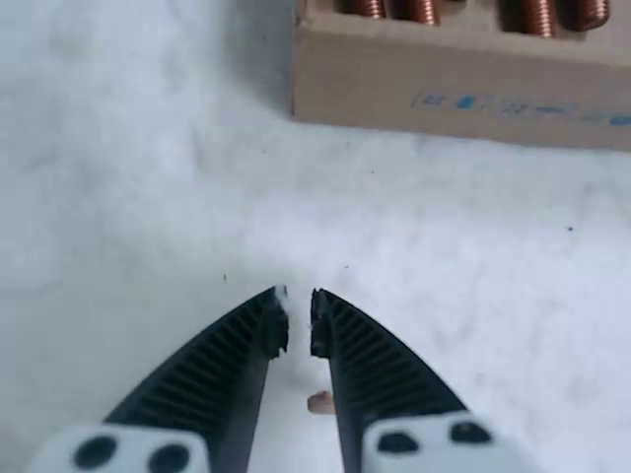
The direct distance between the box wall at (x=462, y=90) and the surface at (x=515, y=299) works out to 82mm.
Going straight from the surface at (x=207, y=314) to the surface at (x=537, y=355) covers 121mm.
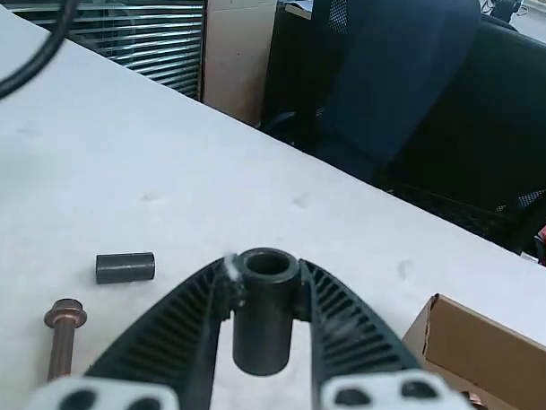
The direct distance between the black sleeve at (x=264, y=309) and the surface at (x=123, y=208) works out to 263mm.
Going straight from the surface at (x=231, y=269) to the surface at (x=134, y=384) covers 50mm.
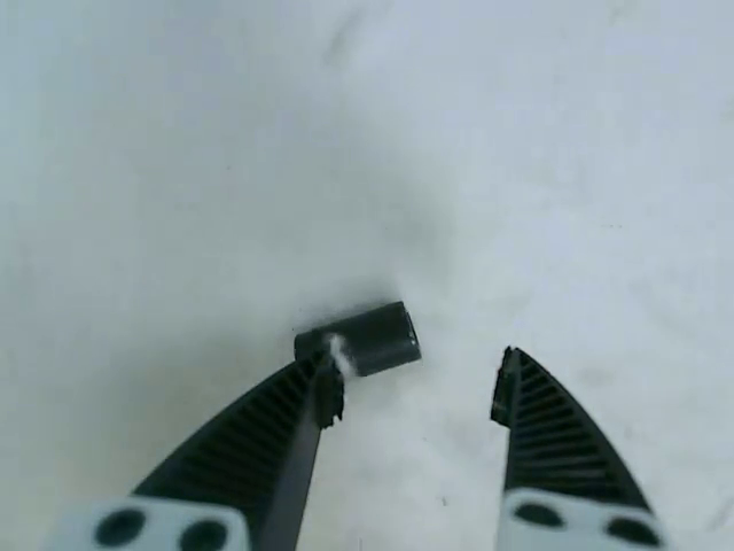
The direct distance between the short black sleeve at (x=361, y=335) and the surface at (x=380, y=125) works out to 66mm.
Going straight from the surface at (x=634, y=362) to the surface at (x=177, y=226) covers 155mm.
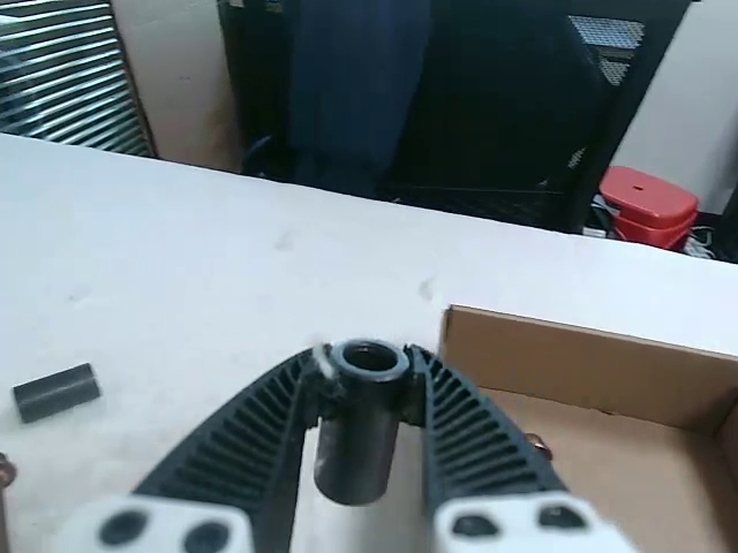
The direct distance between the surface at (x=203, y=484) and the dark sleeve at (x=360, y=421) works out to 43mm.
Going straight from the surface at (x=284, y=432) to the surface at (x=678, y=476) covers 290mm.
